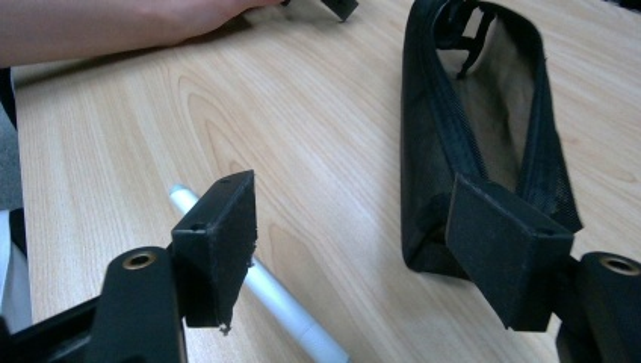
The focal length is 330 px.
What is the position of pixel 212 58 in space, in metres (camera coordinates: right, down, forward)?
(-0.101, -0.116, 0.308)

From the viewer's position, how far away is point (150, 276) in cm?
6.2

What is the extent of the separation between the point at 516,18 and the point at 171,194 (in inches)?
9.44

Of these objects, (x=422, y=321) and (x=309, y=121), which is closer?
(x=422, y=321)

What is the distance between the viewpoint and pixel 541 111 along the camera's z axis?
0.152 m

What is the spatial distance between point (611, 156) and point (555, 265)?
23.3 centimetres

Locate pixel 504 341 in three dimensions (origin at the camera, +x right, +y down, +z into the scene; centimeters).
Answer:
(8.9, 7.7, 15.8)

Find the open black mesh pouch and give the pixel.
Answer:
(483, 129)

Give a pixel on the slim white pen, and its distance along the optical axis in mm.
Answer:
(257, 285), 168 mm

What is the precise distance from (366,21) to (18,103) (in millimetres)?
326

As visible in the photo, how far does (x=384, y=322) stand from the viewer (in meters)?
0.163

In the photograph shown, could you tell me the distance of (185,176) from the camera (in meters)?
0.220

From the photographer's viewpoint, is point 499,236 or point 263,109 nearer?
point 499,236

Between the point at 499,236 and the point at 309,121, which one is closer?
the point at 499,236

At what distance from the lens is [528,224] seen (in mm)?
71

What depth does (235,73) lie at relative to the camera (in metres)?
0.293

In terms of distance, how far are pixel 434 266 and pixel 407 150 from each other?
0.202 ft

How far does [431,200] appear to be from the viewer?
14.4 centimetres

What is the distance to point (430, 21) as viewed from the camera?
208 mm
